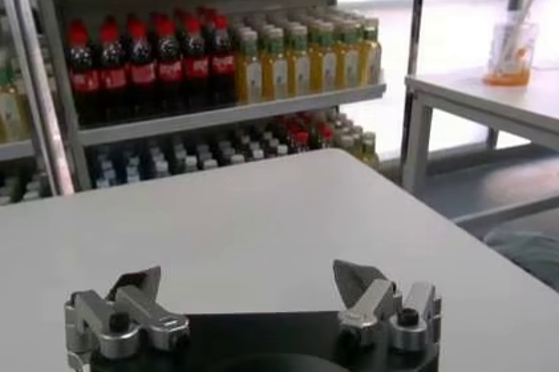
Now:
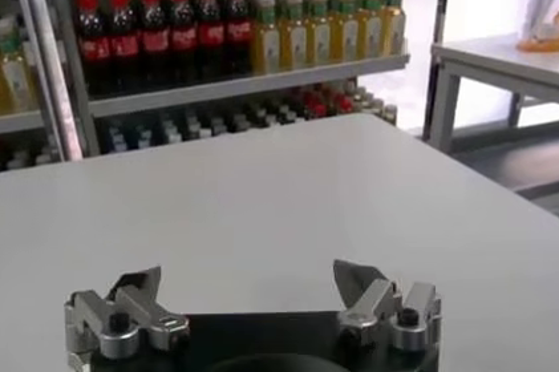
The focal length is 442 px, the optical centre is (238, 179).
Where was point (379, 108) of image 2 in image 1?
[358, 134]
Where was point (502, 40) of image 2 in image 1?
[470, 73]
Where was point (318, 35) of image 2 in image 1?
[298, 67]
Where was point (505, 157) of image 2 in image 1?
[483, 178]
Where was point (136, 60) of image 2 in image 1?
[124, 92]
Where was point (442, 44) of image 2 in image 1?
[415, 76]
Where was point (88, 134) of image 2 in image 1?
[77, 162]
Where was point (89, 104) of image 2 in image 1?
[79, 133]
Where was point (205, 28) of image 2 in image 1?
[190, 61]
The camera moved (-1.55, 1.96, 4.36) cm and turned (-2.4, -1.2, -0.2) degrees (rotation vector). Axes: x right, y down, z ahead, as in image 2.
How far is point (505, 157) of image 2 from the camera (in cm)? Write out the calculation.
In image 1: (483, 178)
Lens distortion: small
Without the rotation = (483, 178) rotated by (2.4, 1.2, 0.2) degrees = (496, 160)
Disparity in x = 496 - 505 = -9 px, too small to triangulate
Depth ≈ 218.9 cm
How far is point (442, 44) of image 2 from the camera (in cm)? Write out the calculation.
In image 1: (415, 76)
Lens distortion: small
Without the rotation = (415, 76) rotated by (2.4, 1.2, 0.2) degrees = (428, 56)
Disparity in x = 428 - 442 = -14 px
Pixels from centre = 428 - 238 = 190 px
Depth = (focal length · move right - pixels from centre · move ahead) / disparity = (442 · (-1.55) - 190 · 4.36) / (-14) = (-685.1 - 828.4) / (-14) = -1513.5 / (-14) = 108.1 cm
